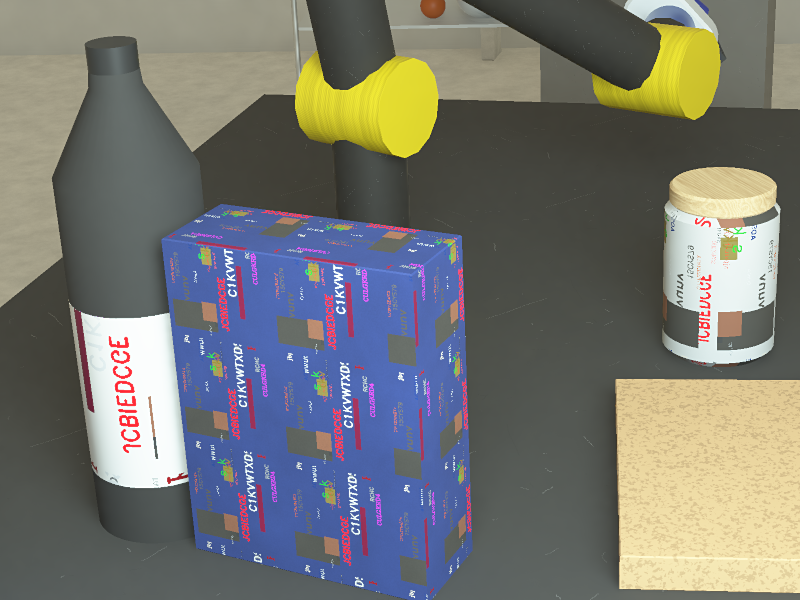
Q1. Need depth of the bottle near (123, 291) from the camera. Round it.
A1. Around 93 cm.

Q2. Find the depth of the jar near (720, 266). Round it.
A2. 116 cm, roughly.

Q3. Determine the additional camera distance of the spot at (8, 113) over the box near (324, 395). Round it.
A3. It's 338 cm deeper.

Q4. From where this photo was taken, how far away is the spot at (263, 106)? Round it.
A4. Depth: 192 cm.

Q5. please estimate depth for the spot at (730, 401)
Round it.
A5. Roughly 109 cm from the viewpoint.

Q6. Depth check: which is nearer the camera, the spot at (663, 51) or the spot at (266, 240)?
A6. The spot at (266, 240) is closer.

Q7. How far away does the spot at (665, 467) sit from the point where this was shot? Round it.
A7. The camera is 101 cm from the spot at (665, 467).

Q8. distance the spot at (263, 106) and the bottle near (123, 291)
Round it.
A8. roughly 101 cm

